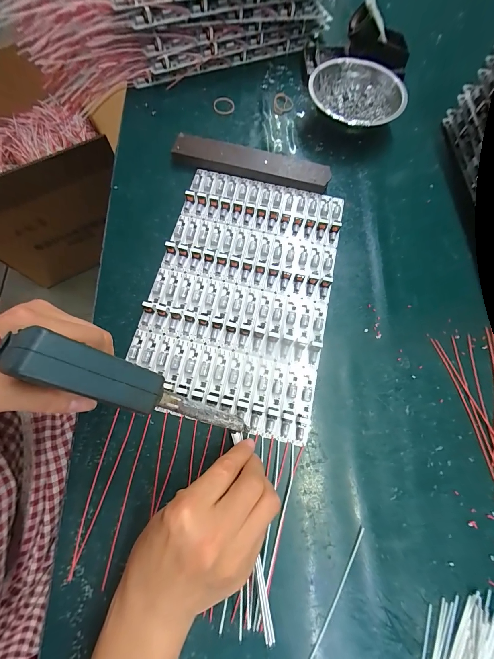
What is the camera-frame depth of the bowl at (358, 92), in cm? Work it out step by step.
Opposite edges: (309, 92), (408, 93)
Physical size across the view ≈ 13.2 cm
Size in the image = √((408 − 309)² + (93 − 92)²) = 99 px
Focal length ≈ 270 px
Distance from the camera = focal length × physical size / size in the image = 270 × 13.2 / 99 = 36.0 cm
